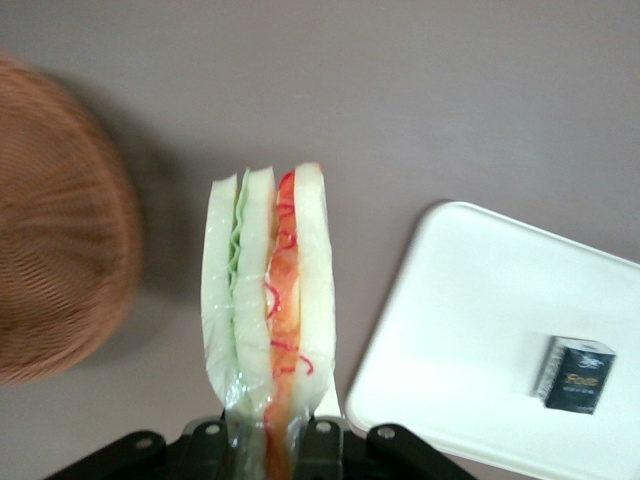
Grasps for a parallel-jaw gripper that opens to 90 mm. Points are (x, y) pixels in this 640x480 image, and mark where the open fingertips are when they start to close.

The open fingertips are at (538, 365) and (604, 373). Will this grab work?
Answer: Yes

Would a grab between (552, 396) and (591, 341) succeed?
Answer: No

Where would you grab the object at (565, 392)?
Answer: [[540, 342], [622, 349]]

